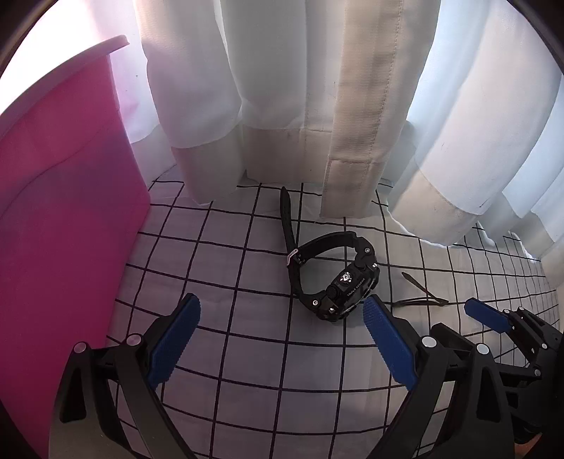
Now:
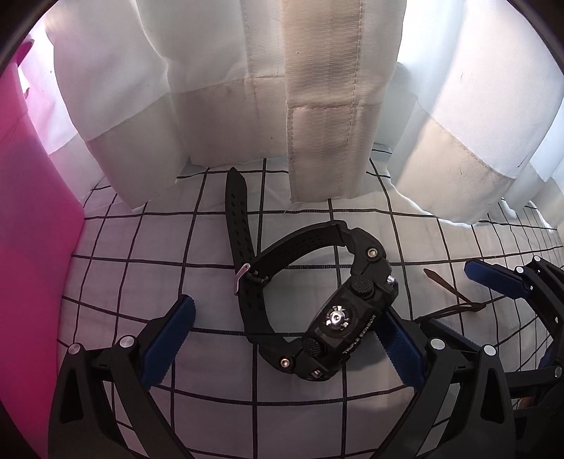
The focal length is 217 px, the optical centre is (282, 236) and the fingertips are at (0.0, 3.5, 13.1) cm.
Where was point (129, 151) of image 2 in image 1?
[210, 163]
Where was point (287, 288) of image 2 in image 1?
[313, 270]
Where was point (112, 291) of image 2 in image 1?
[182, 262]
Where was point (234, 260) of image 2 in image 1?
[286, 247]
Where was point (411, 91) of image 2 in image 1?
[413, 144]
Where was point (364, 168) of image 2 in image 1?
[369, 200]
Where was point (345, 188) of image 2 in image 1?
[355, 211]
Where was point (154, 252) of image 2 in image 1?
[220, 237]
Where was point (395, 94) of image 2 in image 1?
[402, 145]
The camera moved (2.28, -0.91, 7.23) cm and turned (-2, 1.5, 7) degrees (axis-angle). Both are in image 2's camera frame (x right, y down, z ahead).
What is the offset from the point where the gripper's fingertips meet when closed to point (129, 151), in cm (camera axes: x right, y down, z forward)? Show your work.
In image 1: (210, 163)
Lens distortion: too large to triangulate
Estimated depth ≈ 11.3 cm
Right of the camera ≈ -10.4 cm
Down from the camera ≈ -5.8 cm
From the fingertips = (right, down, depth) − fingertips = (-10.4, -5.8, 11.3) − (0.0, 3.5, 13.1) = (-10.4, -9.3, -1.8) cm
Between the fingers? no
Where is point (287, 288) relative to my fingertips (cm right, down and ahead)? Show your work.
In image 1: (313, 270)
Lens distortion: small
With the camera's turn undone = (313, 270) rotated by (2, -1.5, -7) degrees = (311, 259)
Parallax in y = 259 − 288 = -29 px
Pixels from centre = 259 − 236 = 23 px
Depth = (focal length × move down − pixels from centre × move ahead) / parallax = (217 × (-0.91) − 23 × 7.23) / (-29) = (-197.47 − 166.29) / (-29) = -363.76 / (-29) = 12.5 cm
Right of the camera = (x − centre x) × depth / focal length = (287 − 282) × 12.5 / 217 = 0.3 cm
Down from the camera = (y − centre y) × depth / focal length = (288 − 236) × 12.5 / 217 = 3.0 cm
From the fingertips = (right, down, depth) − fingertips = (0.3, 3.0, 12.5) − (0.0, 3.5, 13.1) = (0.3, -0.5, -0.6) cm
Between the fingers? yes
